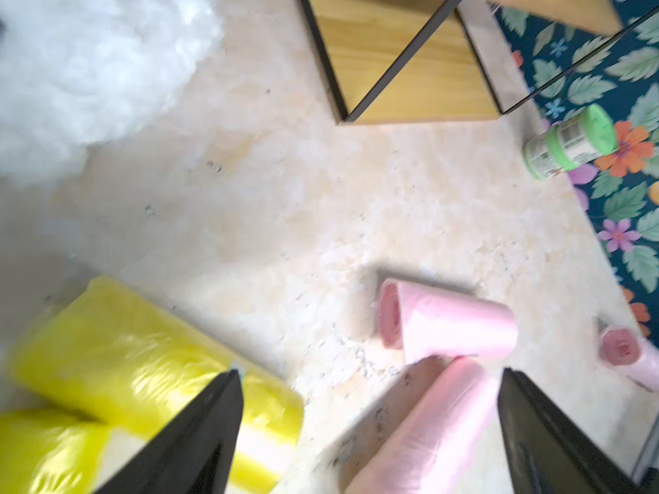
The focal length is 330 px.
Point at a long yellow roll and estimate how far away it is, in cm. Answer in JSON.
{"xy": [115, 360], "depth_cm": 15.5}
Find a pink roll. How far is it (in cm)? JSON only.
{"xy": [433, 320], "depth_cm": 26.7}
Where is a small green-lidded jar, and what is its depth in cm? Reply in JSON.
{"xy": [581, 138], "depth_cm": 45.4}
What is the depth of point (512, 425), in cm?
9.2
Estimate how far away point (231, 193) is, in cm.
25.9
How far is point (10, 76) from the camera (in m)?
0.152
